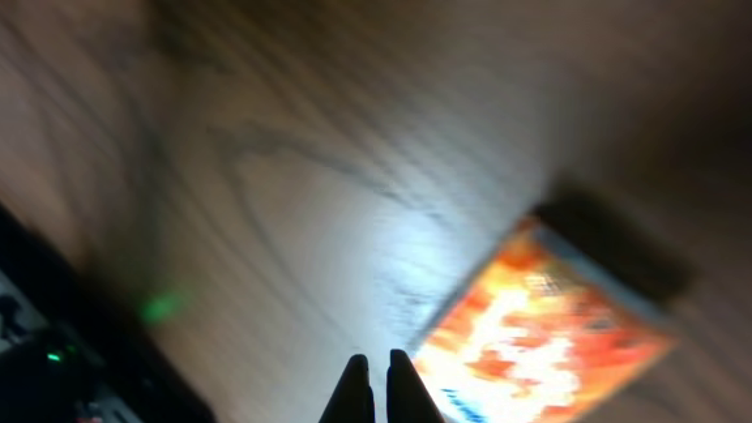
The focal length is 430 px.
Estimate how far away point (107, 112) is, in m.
0.238
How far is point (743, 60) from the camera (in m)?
0.118
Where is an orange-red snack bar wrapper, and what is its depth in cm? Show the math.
Position in the image: (548, 334)
Opposite edges: (466, 290), (600, 402)
Span in the image = √((600 − 466)² + (402 − 290)²) = 175 px
Real span ≈ 5.4 cm
Distance from the camera = focal length × real span ÷ span in the image = 430 × 5.4 ÷ 175 = 13.3 cm
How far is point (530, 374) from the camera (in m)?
0.139
